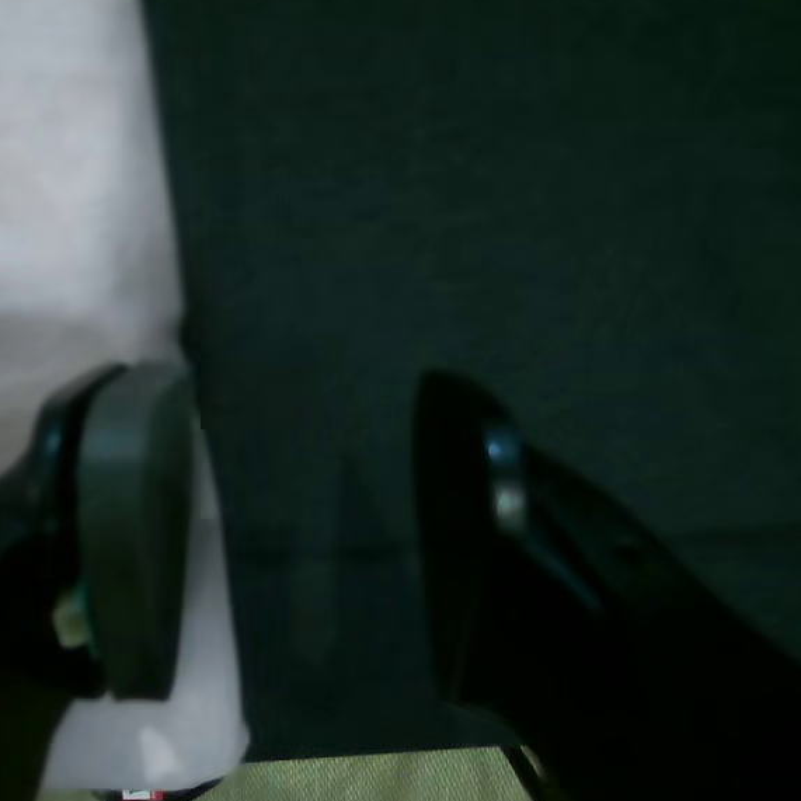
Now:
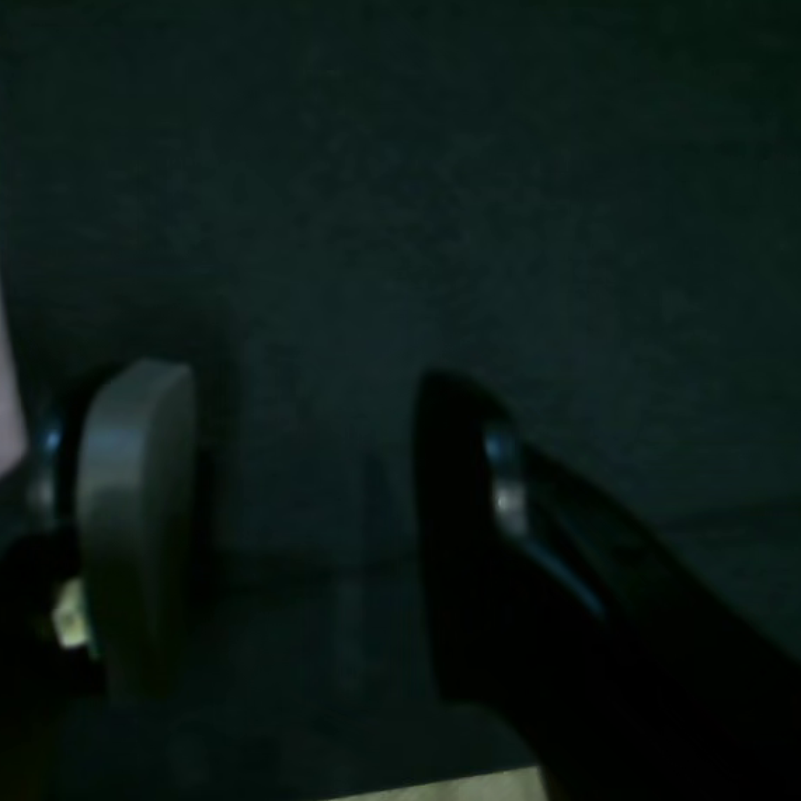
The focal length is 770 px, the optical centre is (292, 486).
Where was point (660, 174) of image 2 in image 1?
[697, 206]
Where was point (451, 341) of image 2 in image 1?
[484, 344]
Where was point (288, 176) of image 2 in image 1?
[349, 171]
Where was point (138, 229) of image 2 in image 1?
[202, 207]
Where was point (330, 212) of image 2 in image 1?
[385, 210]
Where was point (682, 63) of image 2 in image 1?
[731, 103]
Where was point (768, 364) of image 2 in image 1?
[775, 395]
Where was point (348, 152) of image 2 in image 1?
[408, 154]
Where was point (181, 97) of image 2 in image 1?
[256, 84]
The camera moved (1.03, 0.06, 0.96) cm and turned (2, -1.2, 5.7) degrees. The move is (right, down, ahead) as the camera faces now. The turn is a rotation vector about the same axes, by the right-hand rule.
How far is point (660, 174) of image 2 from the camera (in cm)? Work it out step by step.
In image 1: (697, 206)
Lens distortion: small
Without the rotation = (697, 206) rotated by (-2, 1.2, -5.7) degrees = (684, 194)
Parallax in x = 684 - 660 = 24 px
Pixels from centre = 684 - 292 = 392 px
Depth = (focal length * move right - pixels from centre * move ahead) / parallax = (770 * 1.03 - 392 * 0.96) / 24 = (793.1 - 376.32) / 24 = 416.78 / 24 = 17.4 cm
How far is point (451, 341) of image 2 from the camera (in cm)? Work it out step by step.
In image 1: (484, 344)
Lens distortion: small
Without the rotation = (484, 344) rotated by (-2, 1.2, -5.7) degrees = (486, 352)
Parallax in x = 486 - 451 = 35 px
Pixels from centre = 486 - 292 = 194 px
Depth = (focal length * move right - pixels from centre * move ahead) / parallax = (770 * 1.03 - 194 * 0.96) / 35 = (793.1 - 186.24) / 35 = 606.86 / 35 = 17.3 cm
